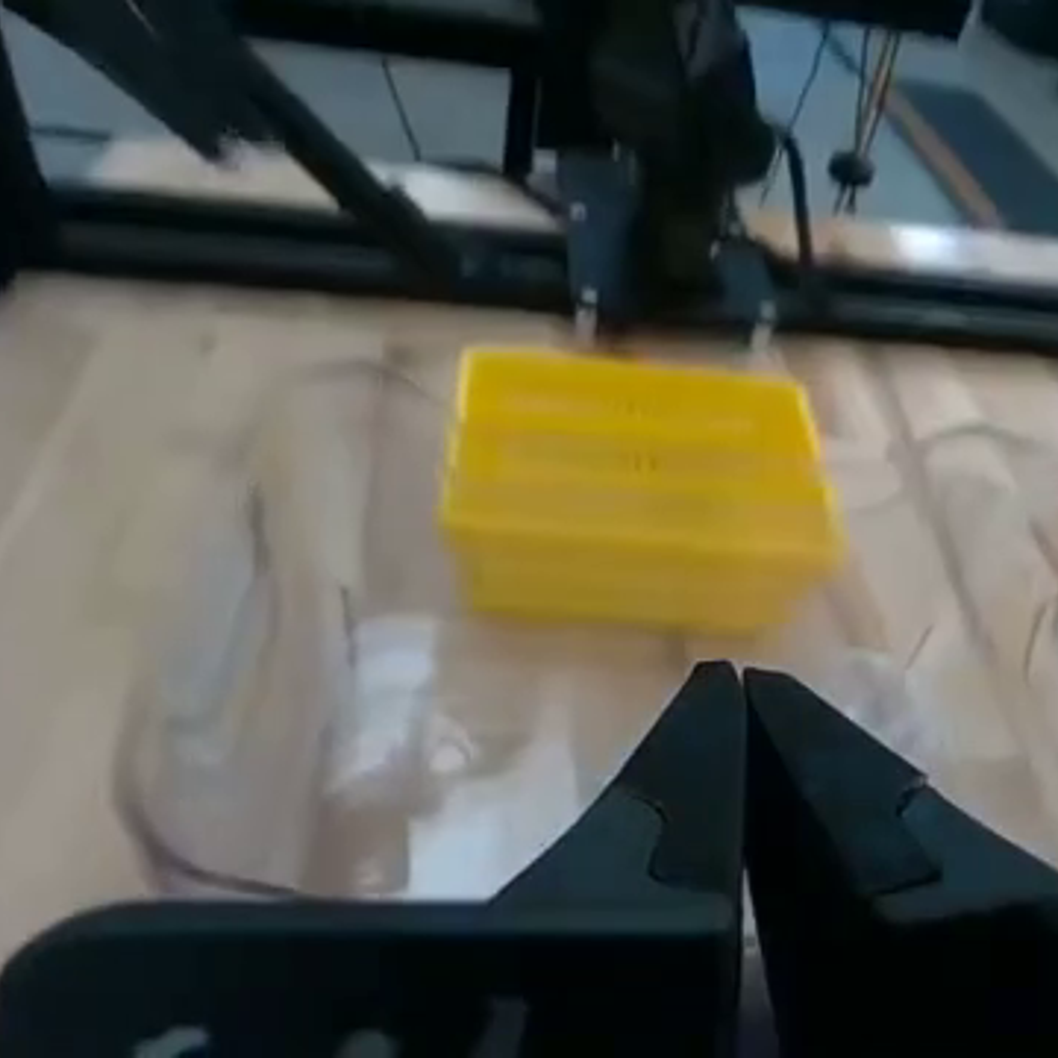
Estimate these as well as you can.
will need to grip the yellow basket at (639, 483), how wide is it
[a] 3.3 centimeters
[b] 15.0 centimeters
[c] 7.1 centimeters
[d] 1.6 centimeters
b
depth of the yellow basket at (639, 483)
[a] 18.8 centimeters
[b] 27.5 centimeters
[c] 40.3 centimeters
c
